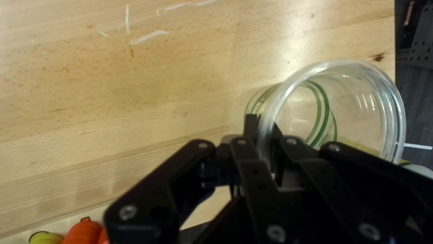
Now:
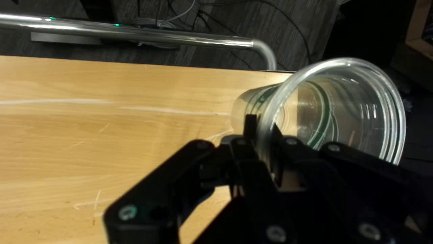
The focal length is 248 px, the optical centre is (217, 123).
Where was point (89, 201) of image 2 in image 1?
[115, 24]
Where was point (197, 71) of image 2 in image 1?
out of view
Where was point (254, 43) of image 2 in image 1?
out of view
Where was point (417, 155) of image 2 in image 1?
out of view
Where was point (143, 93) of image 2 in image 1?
out of view
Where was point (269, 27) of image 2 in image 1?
out of view
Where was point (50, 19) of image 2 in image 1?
out of view
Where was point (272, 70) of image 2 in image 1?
out of view
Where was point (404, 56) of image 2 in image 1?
out of view
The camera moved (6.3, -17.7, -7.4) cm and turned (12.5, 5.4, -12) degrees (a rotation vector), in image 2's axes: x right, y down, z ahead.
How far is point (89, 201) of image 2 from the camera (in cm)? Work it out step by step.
Match in image 1: (115, 24)
Lens distortion: small
Corrected for the turn = (115, 24) rotated by (-12.5, -5.4, 12) degrees = (112, 59)
Parallax in y = 59 − 201 = -142 px
Pixels from centre = 59 − 123 = -64 px
Depth = (focal length × move down − pixels from centre × move ahead) ÷ parallax = (248 × (-17.7) − (-64) × (-7.4)) ÷ (-142) = (-4389.6 − 473.6) ÷ (-142) = -4863.2 ÷ (-142) = 34.2 cm
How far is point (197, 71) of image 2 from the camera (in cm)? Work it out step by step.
Match in image 1: out of view, so can't triangulate
Depth by eye ≈ 38.7 cm
